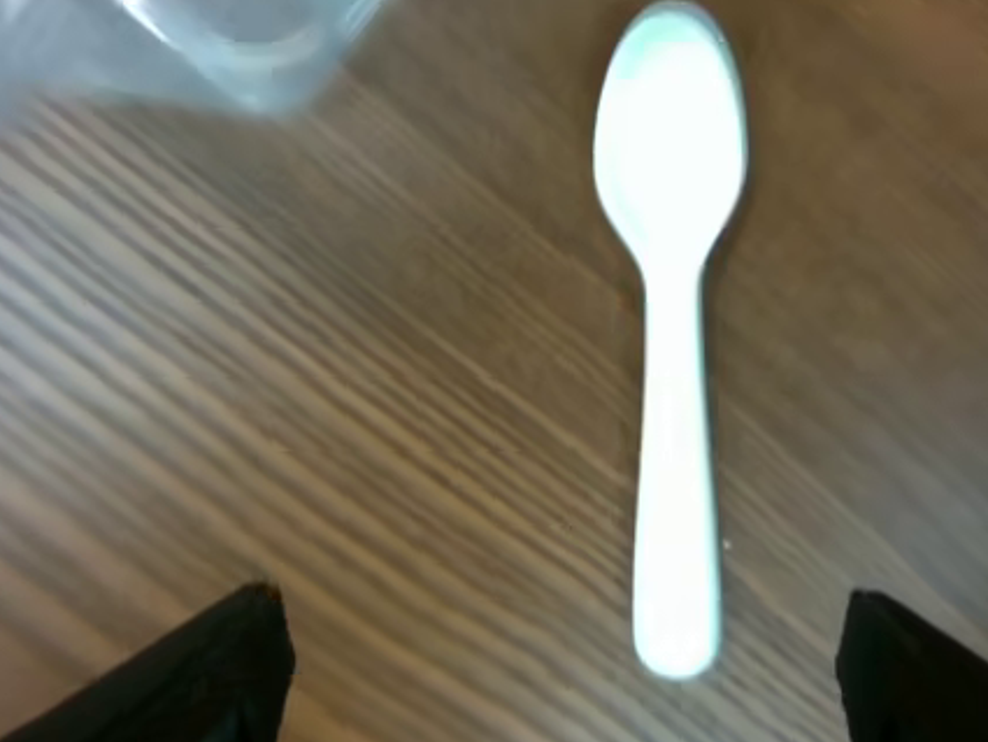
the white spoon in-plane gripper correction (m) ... right: 0.023 and up: 0.048
